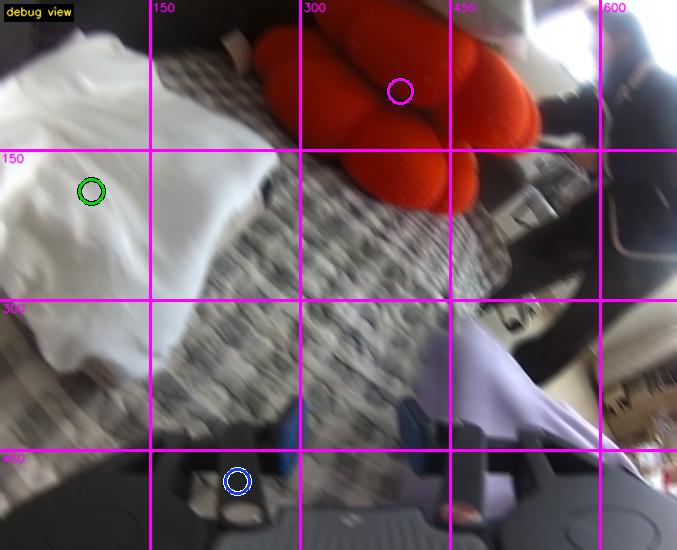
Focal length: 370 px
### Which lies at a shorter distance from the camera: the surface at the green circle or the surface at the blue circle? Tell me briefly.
the surface at the blue circle

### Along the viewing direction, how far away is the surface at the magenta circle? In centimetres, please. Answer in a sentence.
The depth is 36.8cm.

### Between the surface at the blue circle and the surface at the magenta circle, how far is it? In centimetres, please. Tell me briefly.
roughly 39.6cm

